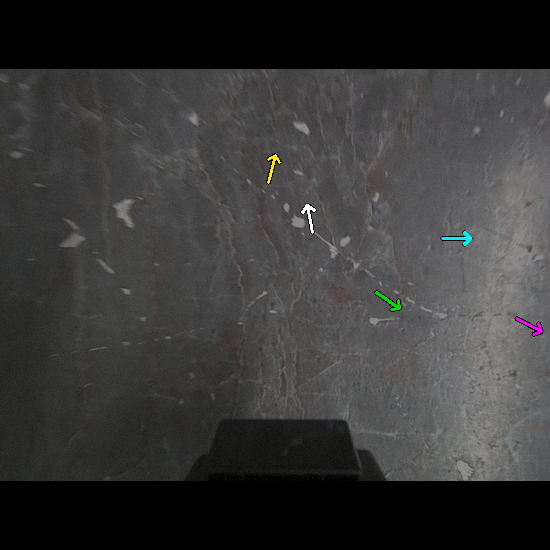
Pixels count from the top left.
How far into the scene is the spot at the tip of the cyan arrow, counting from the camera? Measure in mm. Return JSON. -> {"answer_mm": 147}
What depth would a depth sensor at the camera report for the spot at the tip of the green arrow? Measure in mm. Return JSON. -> {"answer_mm": 149}
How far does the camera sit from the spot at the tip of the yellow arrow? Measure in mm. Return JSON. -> {"answer_mm": 152}
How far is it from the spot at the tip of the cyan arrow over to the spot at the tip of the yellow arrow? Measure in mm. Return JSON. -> {"answer_mm": 84}
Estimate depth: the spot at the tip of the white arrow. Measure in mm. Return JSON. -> {"answer_mm": 151}
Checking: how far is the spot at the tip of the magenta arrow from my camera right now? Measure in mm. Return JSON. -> {"answer_mm": 145}
